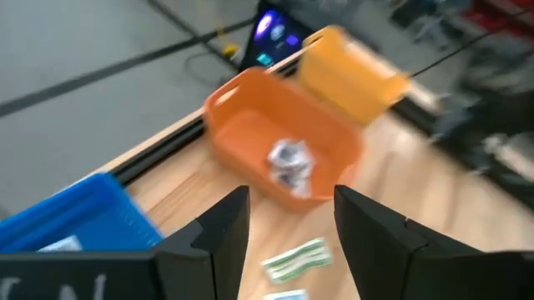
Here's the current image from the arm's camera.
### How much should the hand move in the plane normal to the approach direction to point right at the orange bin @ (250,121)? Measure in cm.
left by 4.1 centimetres; down by 4.6 centimetres

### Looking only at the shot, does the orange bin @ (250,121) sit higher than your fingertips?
yes

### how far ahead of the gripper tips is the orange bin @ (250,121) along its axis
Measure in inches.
13.0 inches

